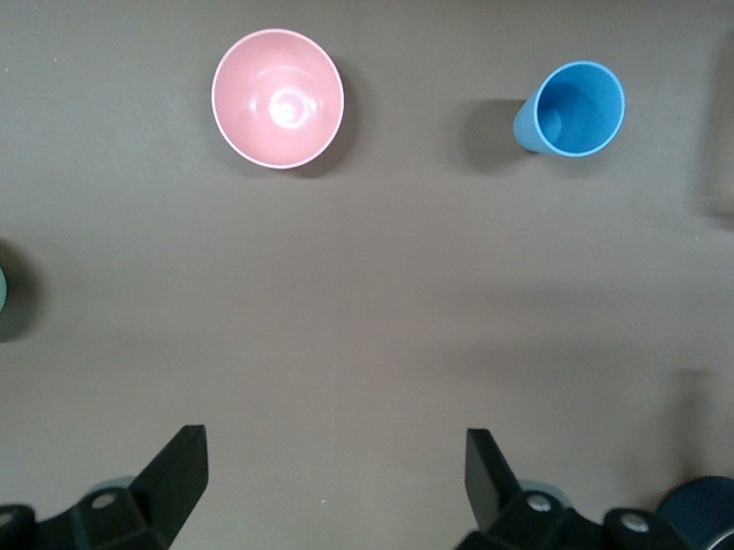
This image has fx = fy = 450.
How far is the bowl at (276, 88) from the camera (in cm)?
45.3
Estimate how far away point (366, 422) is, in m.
0.57
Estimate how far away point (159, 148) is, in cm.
51.3
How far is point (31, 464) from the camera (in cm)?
59.3
